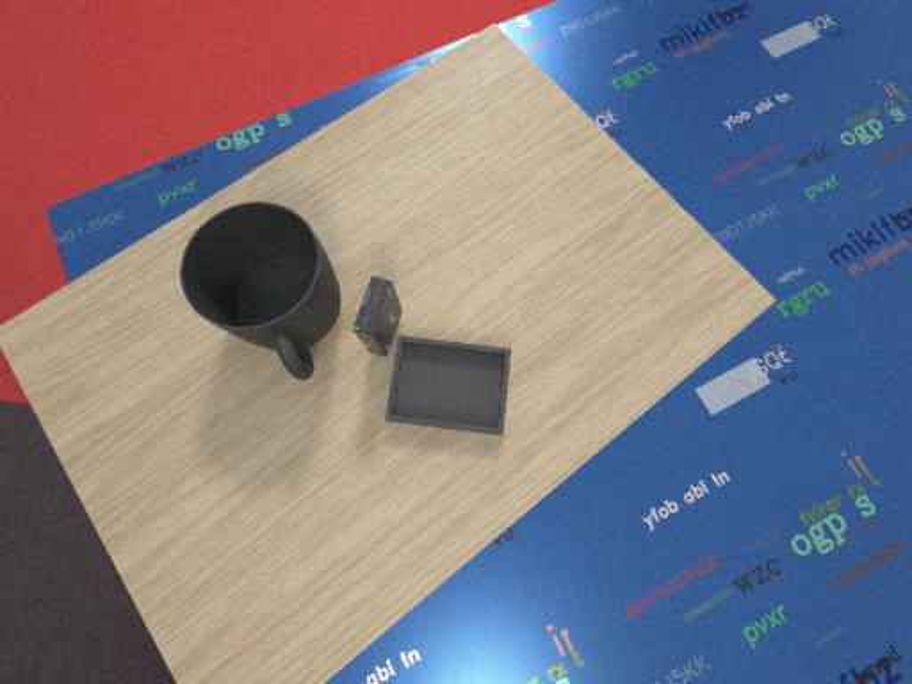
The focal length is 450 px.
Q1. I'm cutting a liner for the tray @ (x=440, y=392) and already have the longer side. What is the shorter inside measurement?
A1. 0.053 metres.

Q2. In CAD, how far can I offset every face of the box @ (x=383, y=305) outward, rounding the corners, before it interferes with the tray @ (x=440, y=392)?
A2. 0.005 metres.

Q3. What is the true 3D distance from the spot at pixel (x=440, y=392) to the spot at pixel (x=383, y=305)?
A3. 0.079 metres.

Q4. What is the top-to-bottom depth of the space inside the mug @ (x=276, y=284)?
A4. 0.063 metres.

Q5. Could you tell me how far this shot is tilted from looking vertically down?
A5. 15 degrees.

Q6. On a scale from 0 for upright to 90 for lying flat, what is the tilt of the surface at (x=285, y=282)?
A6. 90 degrees.

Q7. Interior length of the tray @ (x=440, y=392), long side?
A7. 0.073 metres.

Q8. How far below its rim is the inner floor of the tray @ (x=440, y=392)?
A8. 0.009 metres.

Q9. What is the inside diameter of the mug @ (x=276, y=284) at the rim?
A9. 0.081 metres.

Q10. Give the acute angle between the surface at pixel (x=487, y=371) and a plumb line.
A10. 90 degrees.

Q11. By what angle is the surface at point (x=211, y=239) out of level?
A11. 90 degrees.

